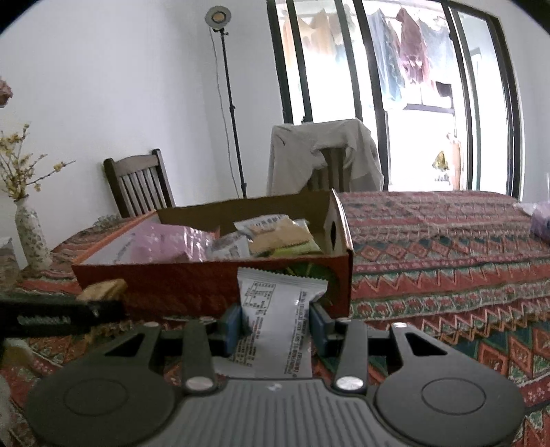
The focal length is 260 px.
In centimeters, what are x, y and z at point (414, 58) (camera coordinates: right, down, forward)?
(144.1, -198.4, 181.1)

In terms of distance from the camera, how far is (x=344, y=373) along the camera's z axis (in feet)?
0.199

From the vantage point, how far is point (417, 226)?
0.395m

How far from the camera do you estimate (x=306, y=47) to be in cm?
161.8

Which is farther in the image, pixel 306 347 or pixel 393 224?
pixel 393 224

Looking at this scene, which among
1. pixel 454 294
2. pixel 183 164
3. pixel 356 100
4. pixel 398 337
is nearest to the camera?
pixel 398 337

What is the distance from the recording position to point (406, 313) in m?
0.212

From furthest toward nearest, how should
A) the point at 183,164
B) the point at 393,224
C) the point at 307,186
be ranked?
the point at 183,164, the point at 307,186, the point at 393,224

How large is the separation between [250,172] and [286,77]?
2.749 feet

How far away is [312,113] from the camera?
1804 millimetres

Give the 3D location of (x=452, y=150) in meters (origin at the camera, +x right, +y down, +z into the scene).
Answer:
(2.634, -1.454, 2.928)

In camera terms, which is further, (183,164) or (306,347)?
(183,164)

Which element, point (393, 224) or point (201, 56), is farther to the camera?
point (201, 56)

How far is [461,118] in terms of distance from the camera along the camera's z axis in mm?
2607

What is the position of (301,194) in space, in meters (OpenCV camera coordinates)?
(0.041, -0.086, 0.396)

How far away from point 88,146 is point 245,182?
4.268 ft

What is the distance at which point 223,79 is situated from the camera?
1520mm

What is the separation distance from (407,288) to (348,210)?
289mm

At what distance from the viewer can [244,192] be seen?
1.803m

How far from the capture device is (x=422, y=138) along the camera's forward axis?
2961mm

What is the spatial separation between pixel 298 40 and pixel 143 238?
6.822 feet

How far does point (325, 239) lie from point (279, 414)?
35.3 cm

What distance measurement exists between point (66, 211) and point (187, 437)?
92.0cm
